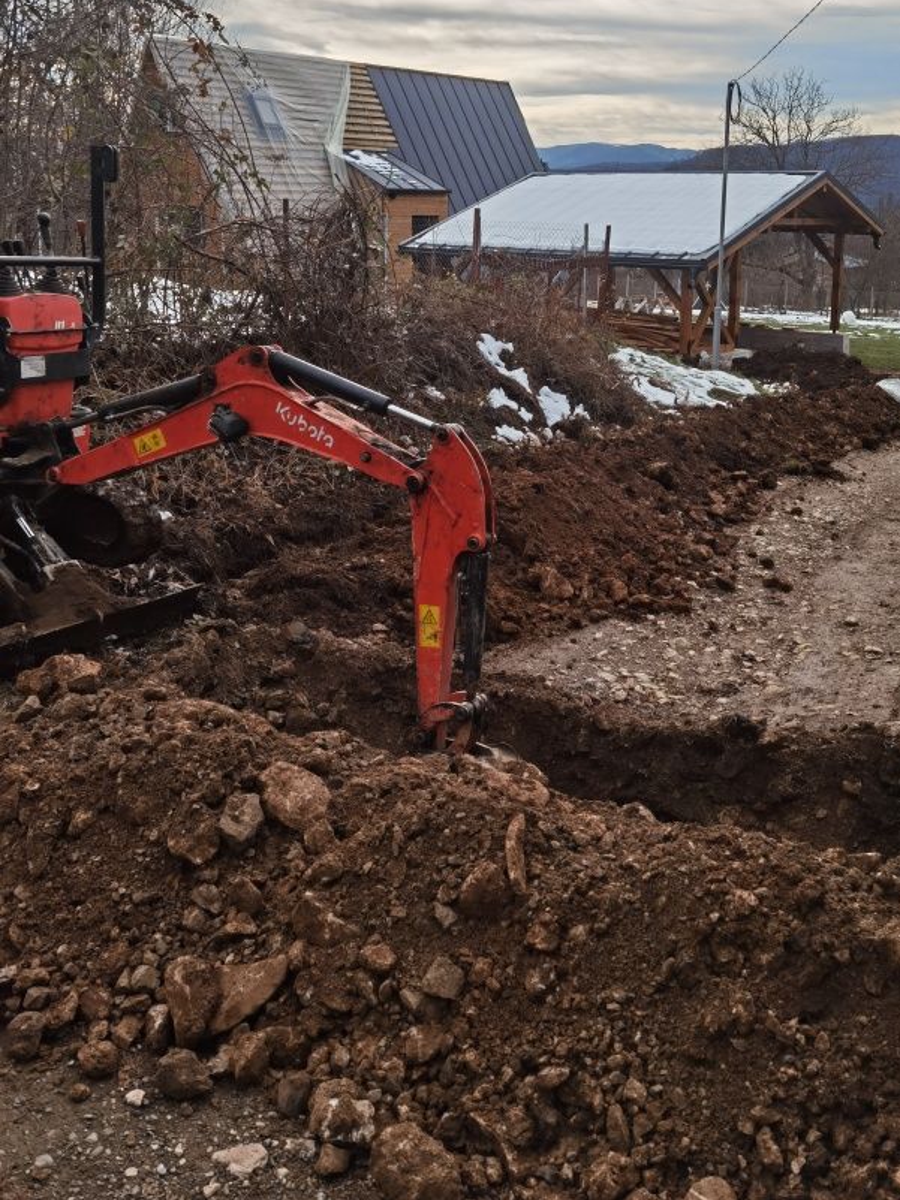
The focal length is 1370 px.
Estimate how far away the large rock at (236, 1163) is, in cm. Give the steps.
Edges: (213, 1163), (266, 1149)
Actual size ≈ 14.7 cm
Apparent size = sqrt((266 - 213)^2 + (1163 - 1149)^2) = 55 px
Depth = focal length * actual size / apparent size = 1370 * 14.7 / 55 = 366.2 cm
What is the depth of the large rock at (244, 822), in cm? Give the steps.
Edges: (240, 792), (240, 846)
Actual size ≈ 18.4 cm
Apparent size = 846 - 792 = 54 px
Depth = focal length * actual size / apparent size = 1370 * 18.4 / 54 = 466.8 cm
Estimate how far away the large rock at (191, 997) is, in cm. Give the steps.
Edges: (191, 956), (191, 1049)
Actual size ≈ 27.8 cm
Apparent size = 1049 - 956 = 93 px
Depth = focal length * actual size / apparent size = 1370 * 27.8 / 93 = 409.5 cm
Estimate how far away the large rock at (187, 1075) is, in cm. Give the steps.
Edges: (154, 1078), (211, 1078)
Actual size ≈ 16.0 cm
Apparent size = 211 - 154 = 57 px
Depth = focal length * actual size / apparent size = 1370 * 16.0 / 57 = 384.6 cm
